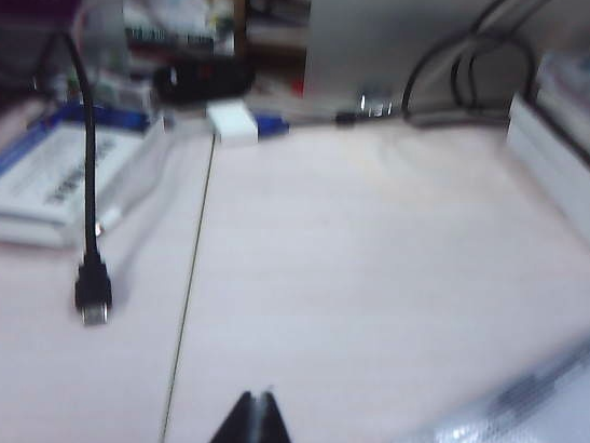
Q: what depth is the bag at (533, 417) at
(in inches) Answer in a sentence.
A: The z-distance from the camera to the bag at (533, 417) is 10.4 in.
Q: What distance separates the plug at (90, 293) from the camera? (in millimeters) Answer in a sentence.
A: In this image, the depth of the plug at (90, 293) is roughly 294 mm.
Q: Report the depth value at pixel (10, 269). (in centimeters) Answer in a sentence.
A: The camera is separated from pixel (10, 269) by 32.2 cm.
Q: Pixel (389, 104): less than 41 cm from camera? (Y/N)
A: N.
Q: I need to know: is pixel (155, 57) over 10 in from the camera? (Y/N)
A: Y.
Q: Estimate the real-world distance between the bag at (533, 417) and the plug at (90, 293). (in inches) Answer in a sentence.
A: From the bag at (533, 417) to the plug at (90, 293) it is 10.2 in.
